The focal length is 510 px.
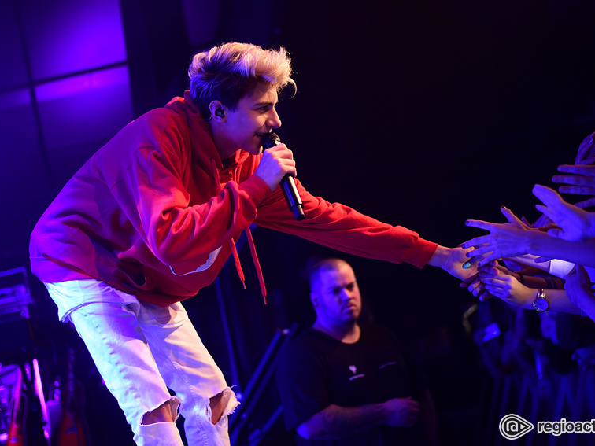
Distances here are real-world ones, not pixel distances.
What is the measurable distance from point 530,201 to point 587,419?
4.66 ft

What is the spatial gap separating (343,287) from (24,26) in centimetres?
270

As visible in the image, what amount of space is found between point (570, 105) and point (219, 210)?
2754 millimetres

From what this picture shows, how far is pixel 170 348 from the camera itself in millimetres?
1807

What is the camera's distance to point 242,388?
3.55m

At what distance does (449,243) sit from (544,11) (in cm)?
163

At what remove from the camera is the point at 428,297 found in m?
3.82

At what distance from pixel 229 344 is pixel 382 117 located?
1.93 metres

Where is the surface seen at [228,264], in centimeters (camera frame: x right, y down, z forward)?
(-48, 29, 356)

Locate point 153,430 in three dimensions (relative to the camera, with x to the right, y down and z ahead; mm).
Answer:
(-423, 608, 1493)

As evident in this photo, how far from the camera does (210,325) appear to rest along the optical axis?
356 cm

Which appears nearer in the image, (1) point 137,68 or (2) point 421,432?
(2) point 421,432

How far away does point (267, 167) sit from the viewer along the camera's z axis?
1.56 m

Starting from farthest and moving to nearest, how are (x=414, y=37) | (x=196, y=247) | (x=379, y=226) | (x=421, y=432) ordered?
(x=414, y=37), (x=421, y=432), (x=379, y=226), (x=196, y=247)

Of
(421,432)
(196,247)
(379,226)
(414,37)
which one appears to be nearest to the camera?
(196,247)

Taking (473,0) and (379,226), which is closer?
(379,226)

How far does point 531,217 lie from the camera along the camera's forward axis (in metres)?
3.46

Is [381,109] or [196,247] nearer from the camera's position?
[196,247]

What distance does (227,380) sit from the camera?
140 inches

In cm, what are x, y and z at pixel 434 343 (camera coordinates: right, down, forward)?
(101, 89, 370)

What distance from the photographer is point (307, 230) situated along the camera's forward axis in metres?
2.09

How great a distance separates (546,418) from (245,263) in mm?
2314

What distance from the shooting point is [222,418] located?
1817 mm
